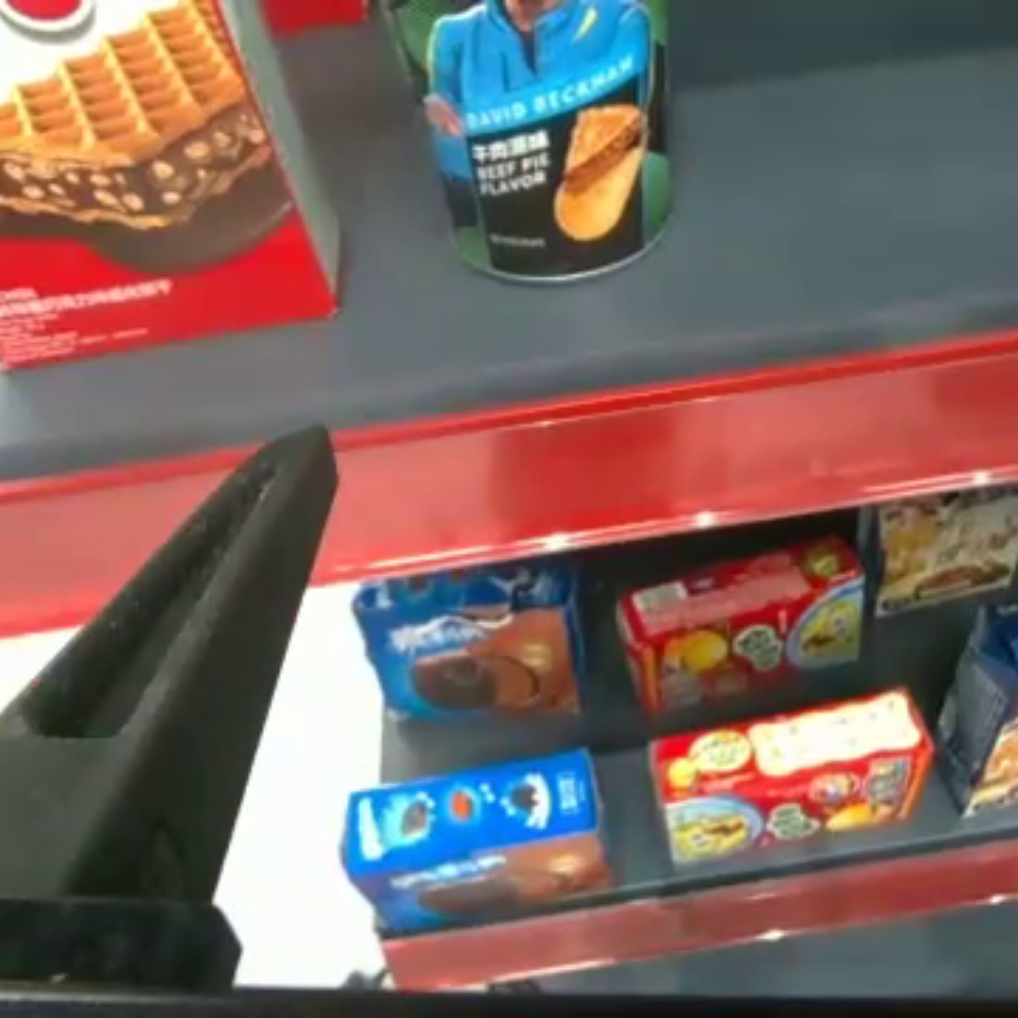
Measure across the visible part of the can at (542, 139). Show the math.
True size ≈ 5.7 cm
Opposite edges: (431, 139), (665, 139)
Size in the image = 665 - 431 = 234 px
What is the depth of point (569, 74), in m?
0.206
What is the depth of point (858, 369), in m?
0.221
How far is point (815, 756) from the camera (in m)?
0.490
